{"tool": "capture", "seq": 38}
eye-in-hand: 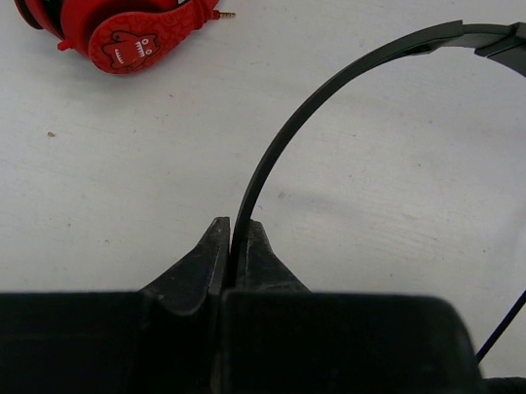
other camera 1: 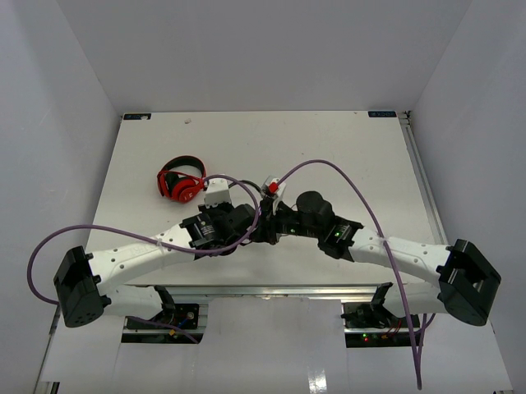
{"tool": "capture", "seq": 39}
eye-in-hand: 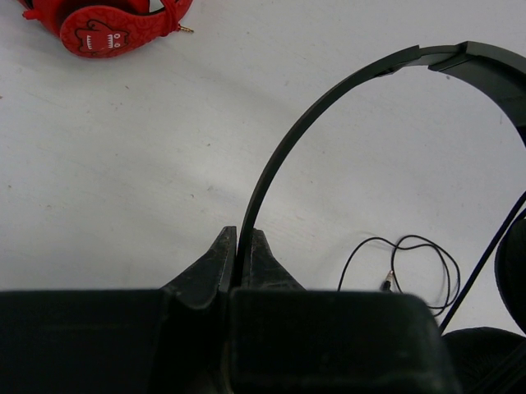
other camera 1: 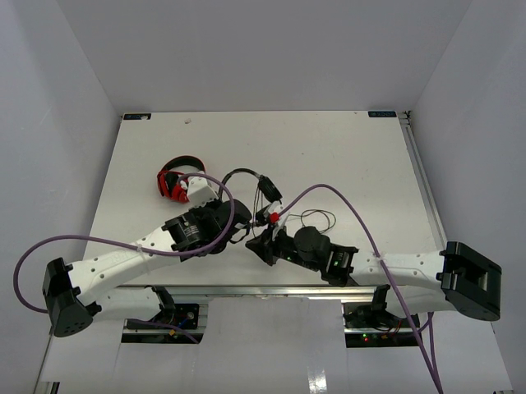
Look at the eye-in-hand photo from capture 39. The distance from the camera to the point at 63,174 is 28.7 cm.
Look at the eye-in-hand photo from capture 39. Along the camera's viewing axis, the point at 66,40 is 25.1 cm out.
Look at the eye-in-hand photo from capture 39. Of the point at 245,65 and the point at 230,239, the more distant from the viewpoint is the point at 245,65.
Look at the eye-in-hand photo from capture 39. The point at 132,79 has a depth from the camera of 31.5 cm.
